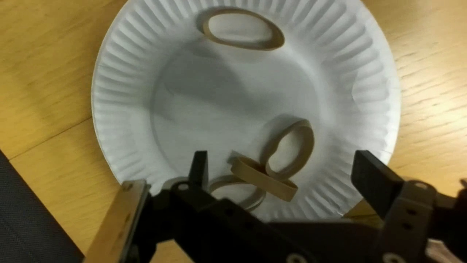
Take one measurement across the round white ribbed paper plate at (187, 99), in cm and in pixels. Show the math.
Real size ~ 23.1 cm
Edges: (92, 110), (399, 110)
Size in pixels = 399 - 92 = 307 px
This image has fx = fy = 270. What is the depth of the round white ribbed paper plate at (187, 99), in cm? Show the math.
Distance = focal length * real size / size in pixels = 270 * 23.1 / 307 = 20.3 cm
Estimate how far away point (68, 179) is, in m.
0.264
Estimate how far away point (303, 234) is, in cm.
8.8
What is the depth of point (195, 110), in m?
0.216
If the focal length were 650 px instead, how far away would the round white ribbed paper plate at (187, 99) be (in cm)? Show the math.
Distance = focal length * real size / size in pixels = 650 * 23.1 / 307 = 48.9 cm
